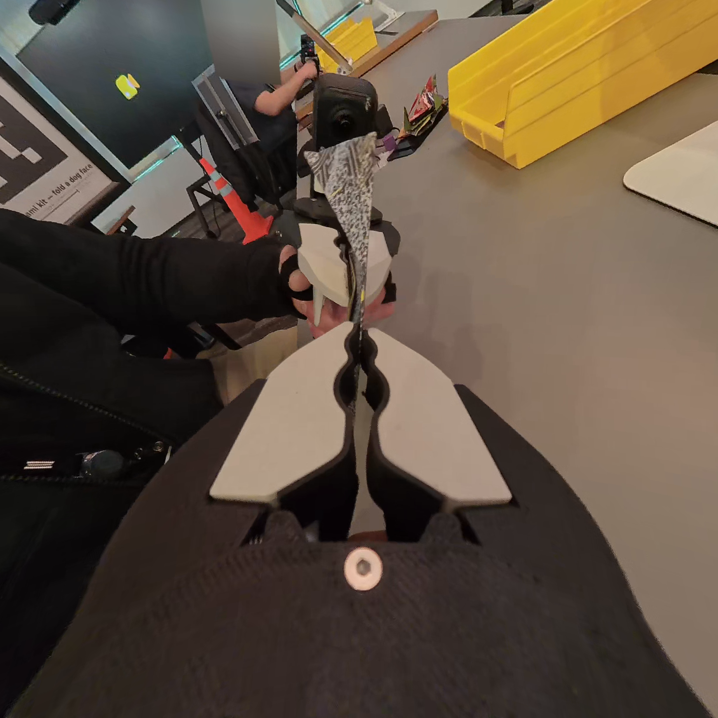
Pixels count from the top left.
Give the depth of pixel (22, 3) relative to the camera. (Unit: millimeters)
3021mm.

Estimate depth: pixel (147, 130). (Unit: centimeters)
296.8cm.

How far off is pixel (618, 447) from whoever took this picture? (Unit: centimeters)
19.8cm.

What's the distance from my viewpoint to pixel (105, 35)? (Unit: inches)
99.1in.

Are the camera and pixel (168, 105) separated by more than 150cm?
Yes.

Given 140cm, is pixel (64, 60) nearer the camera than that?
No.

